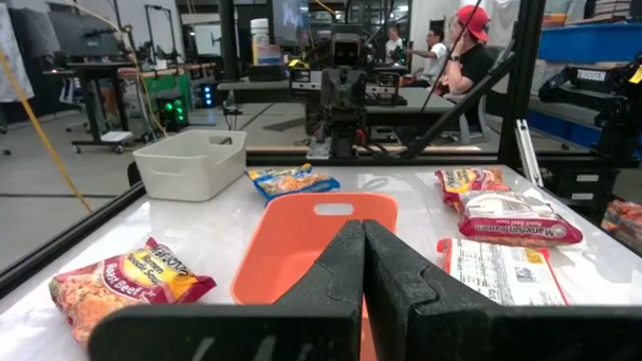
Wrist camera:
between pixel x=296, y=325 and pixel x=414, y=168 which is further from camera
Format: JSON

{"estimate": "pixel x=414, y=168"}

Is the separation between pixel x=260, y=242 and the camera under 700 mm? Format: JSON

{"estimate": true}

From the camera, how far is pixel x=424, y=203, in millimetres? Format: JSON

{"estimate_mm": 561}

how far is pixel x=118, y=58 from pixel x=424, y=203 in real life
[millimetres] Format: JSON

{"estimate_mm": 3979}

